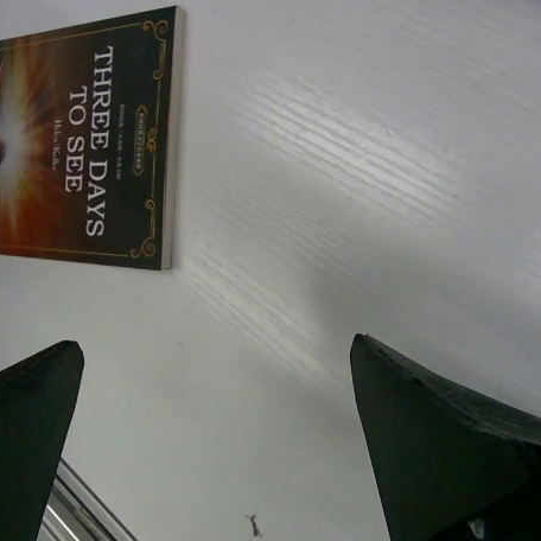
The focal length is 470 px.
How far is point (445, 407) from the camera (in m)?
0.087
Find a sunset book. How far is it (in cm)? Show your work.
Location: (56, 151)
Edges: (50, 258), (62, 29)
Span in pixels = √((62 - 50)² + (258 - 29)²) = 229 px
Actual span ≈ 14.2 cm
Distance = focal length × actual span / span in pixels = 470 × 14.2 / 229 = 29.1 cm
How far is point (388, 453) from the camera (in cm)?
11.5
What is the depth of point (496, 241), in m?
0.192
